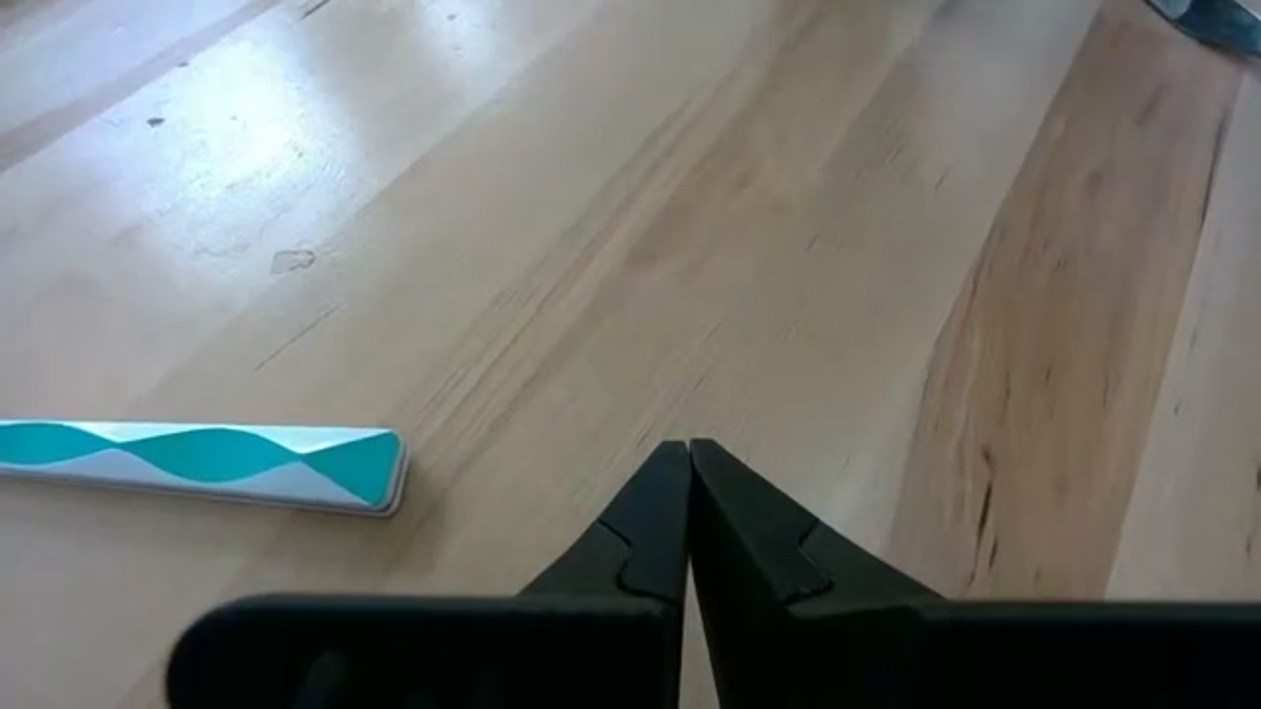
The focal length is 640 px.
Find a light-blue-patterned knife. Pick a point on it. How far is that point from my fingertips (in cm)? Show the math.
Where the fingertips would meet: at (693, 472), depth ≈ 11.0 cm
Light-blue-patterned knife: at (308, 465), depth ≈ 11.4 cm
Forward = object depth - fingertip depth = 11.4 - 11.0 = 0.4 cm
Right of the fingertips ≈ -6.9 cm
Down from the fingertips ≈ 0.0 cm
Straight-line distance = √(forward² + right² + down²) = √(0.4² + (-6.9)² + 0.0²) = 6.9 cm
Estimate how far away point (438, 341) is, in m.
0.140
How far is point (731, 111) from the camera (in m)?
0.180
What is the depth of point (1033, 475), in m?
0.125
